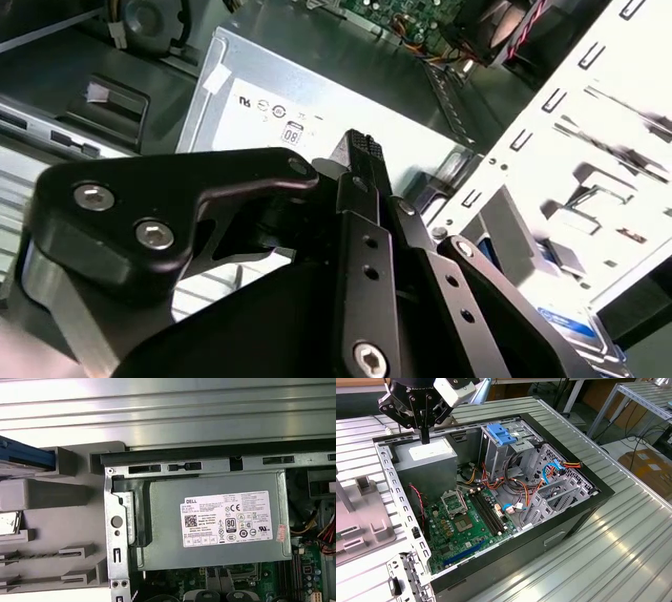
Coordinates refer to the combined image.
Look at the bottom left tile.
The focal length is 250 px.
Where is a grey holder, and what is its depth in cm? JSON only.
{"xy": [43, 495], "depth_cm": 25.5}
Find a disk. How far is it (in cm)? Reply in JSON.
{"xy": [25, 456], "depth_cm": 27.9}
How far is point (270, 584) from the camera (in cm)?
35.2
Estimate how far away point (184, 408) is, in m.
0.38
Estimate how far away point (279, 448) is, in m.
0.21
